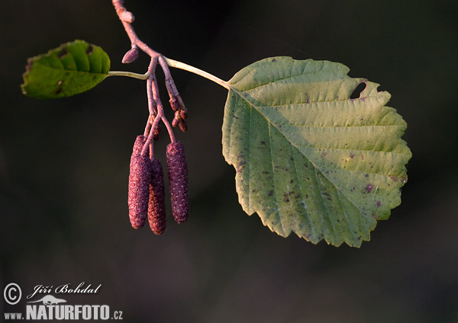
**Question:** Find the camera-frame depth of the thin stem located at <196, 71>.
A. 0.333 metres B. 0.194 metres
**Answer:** B

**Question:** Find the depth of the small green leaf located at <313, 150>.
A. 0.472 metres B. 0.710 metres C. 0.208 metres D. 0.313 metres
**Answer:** C

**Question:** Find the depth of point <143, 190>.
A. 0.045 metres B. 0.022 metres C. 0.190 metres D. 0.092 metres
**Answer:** C

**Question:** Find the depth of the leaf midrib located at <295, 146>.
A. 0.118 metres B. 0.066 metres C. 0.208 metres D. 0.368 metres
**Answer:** C

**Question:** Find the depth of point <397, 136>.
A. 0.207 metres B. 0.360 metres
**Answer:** A

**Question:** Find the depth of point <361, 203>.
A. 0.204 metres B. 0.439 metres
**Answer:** A

